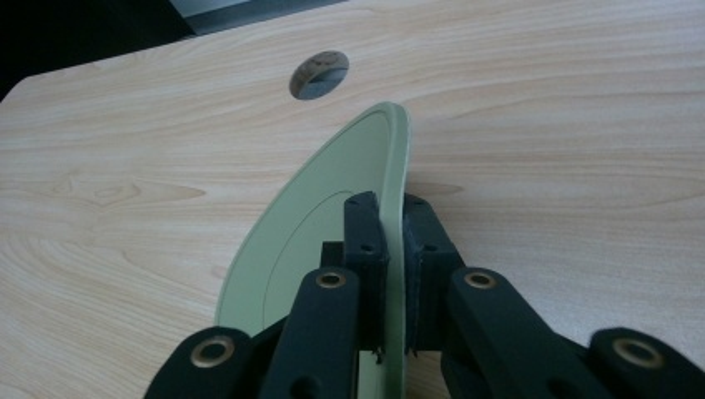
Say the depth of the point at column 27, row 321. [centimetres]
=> 26.4 centimetres.
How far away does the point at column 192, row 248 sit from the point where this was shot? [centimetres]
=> 23.5 centimetres.
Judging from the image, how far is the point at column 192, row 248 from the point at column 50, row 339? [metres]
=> 0.120 metres.
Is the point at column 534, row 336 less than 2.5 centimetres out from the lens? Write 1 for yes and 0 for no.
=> 0
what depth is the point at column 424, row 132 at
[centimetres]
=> 20.7 centimetres.
